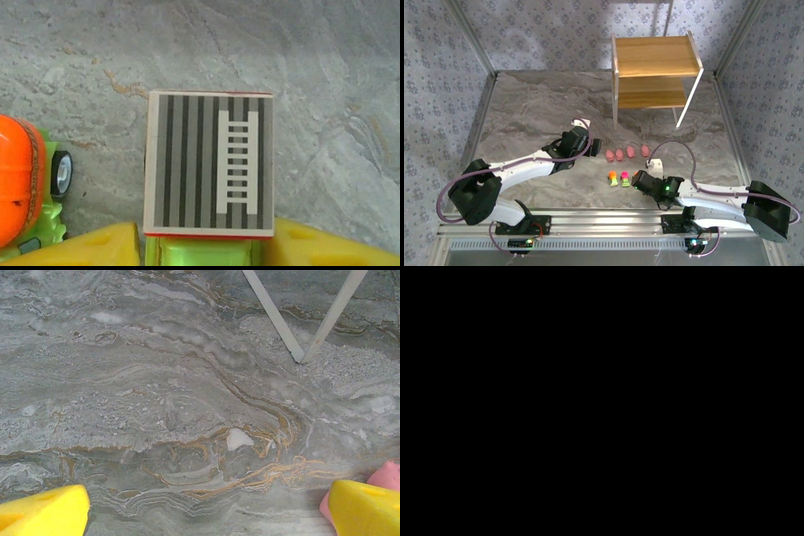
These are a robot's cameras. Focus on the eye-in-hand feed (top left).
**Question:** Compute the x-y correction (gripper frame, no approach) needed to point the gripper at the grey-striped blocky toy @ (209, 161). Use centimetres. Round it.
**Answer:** right by 0, up by 3

